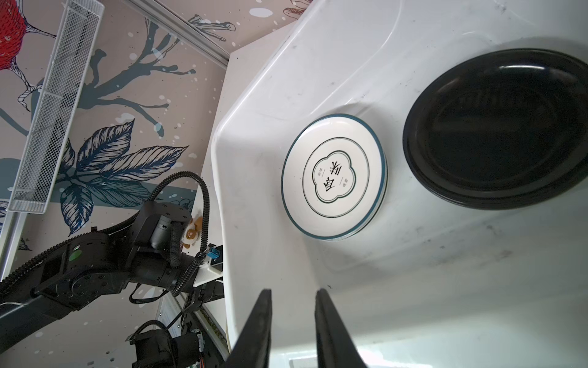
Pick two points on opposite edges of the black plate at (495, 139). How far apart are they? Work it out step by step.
Real size ≈ 14.9 cm
Edge pixels: (495, 52), (495, 208)
Apparent size = 208 - 52 = 156 px
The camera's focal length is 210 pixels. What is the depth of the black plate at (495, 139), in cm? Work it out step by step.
Distance from the camera = focal length × real size / apparent size = 210 × 14.9 / 156 = 20.1 cm
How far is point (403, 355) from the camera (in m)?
0.123
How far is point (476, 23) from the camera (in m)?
0.250
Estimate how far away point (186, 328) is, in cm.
56.0
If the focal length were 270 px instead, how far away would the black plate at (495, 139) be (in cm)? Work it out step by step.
Distance from the camera = focal length × real size / apparent size = 270 × 14.9 / 156 = 25.8 cm
